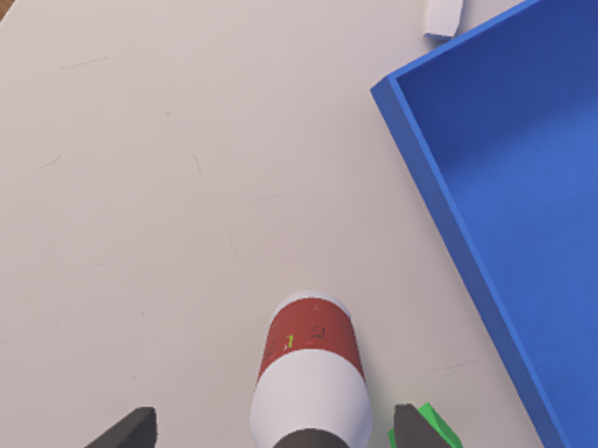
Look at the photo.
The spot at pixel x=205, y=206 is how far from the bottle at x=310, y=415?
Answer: 0.145 m
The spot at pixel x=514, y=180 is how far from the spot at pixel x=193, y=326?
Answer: 0.195 m
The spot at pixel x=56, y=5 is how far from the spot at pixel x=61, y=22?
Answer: 0.008 m
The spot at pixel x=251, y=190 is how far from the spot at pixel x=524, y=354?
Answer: 0.158 m
